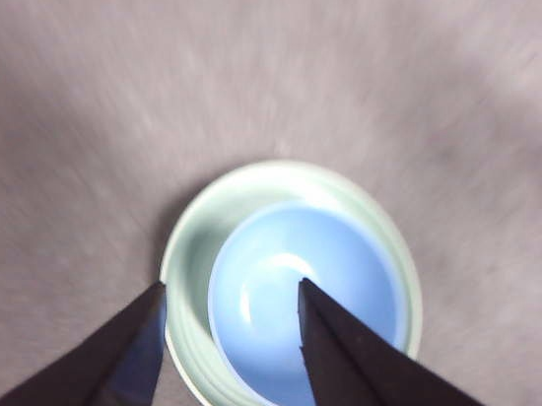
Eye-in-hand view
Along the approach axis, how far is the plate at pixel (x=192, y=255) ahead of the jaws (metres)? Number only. 0.187
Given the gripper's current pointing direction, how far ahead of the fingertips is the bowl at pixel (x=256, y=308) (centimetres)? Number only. 17.8
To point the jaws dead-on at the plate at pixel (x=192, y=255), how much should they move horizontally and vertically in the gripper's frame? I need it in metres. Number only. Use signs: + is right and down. [-0.032, 0.093]
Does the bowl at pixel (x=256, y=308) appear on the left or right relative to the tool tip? right
